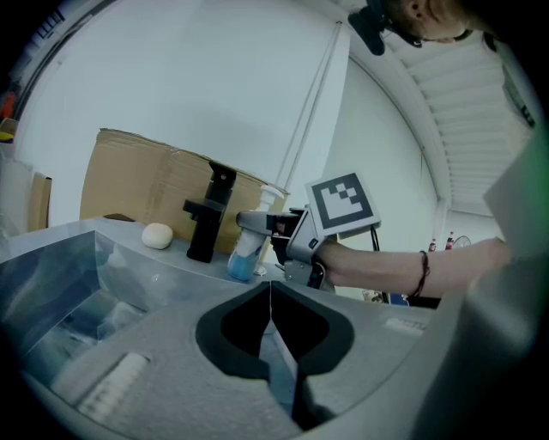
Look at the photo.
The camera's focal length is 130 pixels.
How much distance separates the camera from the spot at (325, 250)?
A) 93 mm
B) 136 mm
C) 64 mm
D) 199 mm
B)
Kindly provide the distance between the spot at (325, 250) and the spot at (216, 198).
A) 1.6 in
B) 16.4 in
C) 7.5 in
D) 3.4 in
C)
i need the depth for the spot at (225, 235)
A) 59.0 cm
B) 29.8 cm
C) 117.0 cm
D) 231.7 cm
B)
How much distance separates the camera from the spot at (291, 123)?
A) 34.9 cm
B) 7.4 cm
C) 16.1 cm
A)
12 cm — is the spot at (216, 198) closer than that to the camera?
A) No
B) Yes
A)
